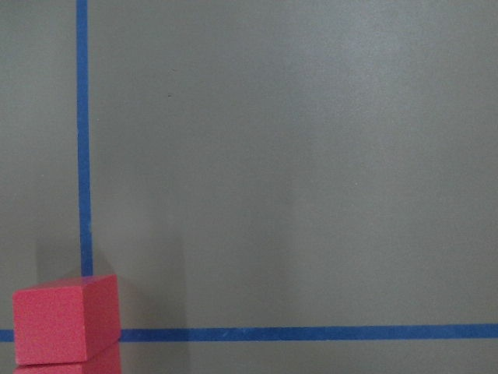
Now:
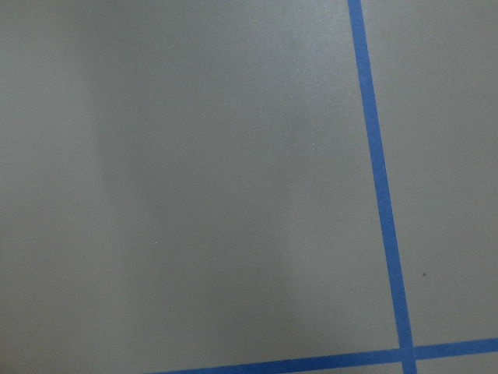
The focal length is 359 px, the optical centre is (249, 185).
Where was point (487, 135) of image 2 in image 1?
out of view
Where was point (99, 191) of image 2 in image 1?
[289, 126]
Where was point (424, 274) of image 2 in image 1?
out of view
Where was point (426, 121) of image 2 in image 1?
out of view
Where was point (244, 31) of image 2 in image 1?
out of view
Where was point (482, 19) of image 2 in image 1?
out of view
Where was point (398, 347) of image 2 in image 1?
out of view
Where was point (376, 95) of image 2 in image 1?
out of view
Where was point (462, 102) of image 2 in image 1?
out of view
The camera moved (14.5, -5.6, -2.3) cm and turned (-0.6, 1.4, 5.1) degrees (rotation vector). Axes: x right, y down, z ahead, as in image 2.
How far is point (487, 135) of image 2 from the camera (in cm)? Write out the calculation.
Match in image 1: out of view, so can't triangulate
Depth by eye ≈ 27.2 cm
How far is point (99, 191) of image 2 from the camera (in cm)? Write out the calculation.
Match in image 1: (289, 126)
Lens distortion: small
Without the rotation = (289, 126) rotated by (0.6, -1.4, -5.1) degrees = (275, 119)
Shift in x = 275 − 99 = 176 px
Pixels from centre = 275 − 249 = 26 px
Depth = (focal length × move right − pixels from centre × move ahead) / shift = (359 × 14.5 − 26 × (-2.3)) / 176 = (5205.5 − (-59.8)) / 176 = 5265.3 / 176 = 29.9 cm
